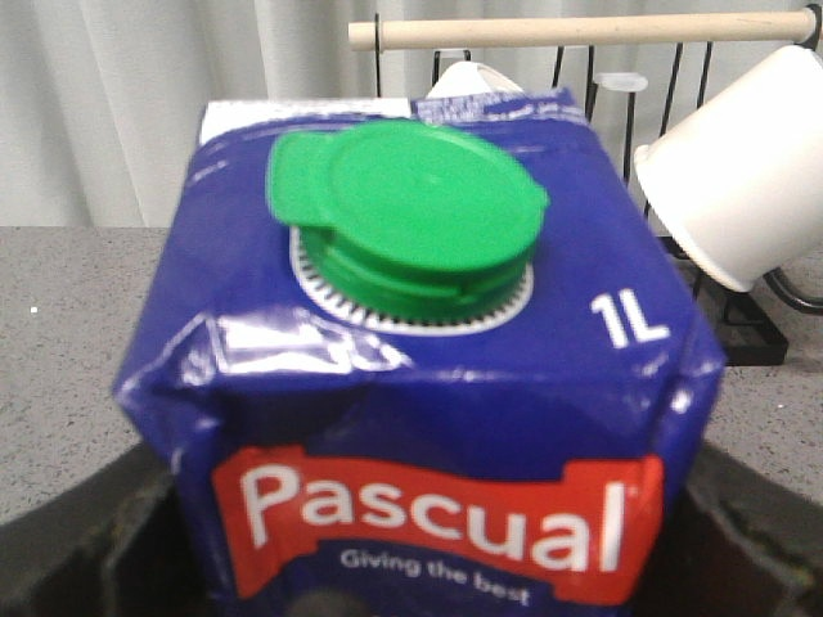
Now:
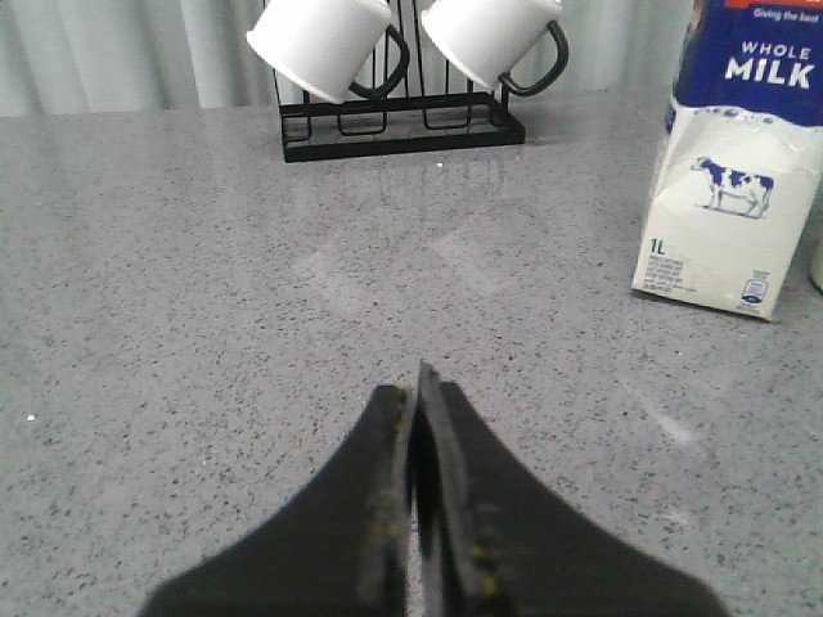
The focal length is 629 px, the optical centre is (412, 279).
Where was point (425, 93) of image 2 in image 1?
hidden
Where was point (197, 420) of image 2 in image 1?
out of view
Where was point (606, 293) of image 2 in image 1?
out of view
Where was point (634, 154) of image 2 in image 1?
out of view
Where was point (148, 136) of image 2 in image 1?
hidden
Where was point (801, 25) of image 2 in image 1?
out of view
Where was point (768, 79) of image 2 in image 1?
out of view
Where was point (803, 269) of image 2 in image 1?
out of view
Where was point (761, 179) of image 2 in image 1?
out of view
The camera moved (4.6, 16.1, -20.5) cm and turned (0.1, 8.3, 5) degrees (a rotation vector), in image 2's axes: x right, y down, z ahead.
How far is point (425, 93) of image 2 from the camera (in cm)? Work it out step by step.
In image 1: hidden, so can't triangulate
Depth by eye ≈ 71.6 cm
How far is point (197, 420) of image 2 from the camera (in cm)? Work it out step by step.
In image 1: out of view, so can't triangulate
Depth by eye ≈ 29.0 cm
